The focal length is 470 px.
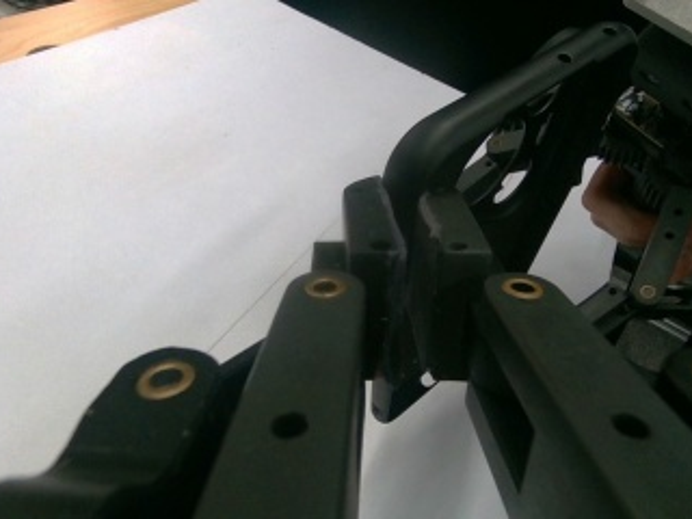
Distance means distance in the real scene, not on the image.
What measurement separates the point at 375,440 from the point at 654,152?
18.8 cm

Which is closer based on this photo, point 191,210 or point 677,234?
point 677,234

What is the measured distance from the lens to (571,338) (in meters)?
0.065

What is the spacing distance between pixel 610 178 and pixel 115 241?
0.923 ft

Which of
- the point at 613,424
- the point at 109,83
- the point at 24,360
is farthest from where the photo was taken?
the point at 109,83

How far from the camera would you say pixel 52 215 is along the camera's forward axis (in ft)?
0.983

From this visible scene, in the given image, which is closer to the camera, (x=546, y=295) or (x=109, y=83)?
(x=546, y=295)

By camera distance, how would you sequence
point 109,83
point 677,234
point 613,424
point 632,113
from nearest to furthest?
point 613,424 < point 677,234 < point 632,113 < point 109,83

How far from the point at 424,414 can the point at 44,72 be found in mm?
398

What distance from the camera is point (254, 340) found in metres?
0.271

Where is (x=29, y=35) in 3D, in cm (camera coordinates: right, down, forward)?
(-30.3, -21.4, 45.5)

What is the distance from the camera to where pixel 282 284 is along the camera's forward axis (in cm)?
30.1

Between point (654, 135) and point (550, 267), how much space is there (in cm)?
18.9

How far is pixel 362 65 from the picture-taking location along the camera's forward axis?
19.98 inches

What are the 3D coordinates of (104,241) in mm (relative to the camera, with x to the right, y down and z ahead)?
(-149, -11, 295)

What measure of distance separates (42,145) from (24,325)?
0.150 m

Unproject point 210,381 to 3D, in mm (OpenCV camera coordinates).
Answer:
(-18, 16, 64)

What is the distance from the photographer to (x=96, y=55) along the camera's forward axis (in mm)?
420

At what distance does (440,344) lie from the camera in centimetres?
9.1

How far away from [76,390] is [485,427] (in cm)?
22.3

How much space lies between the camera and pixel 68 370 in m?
0.240

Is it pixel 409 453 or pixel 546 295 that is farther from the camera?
pixel 409 453

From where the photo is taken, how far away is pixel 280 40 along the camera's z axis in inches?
19.89
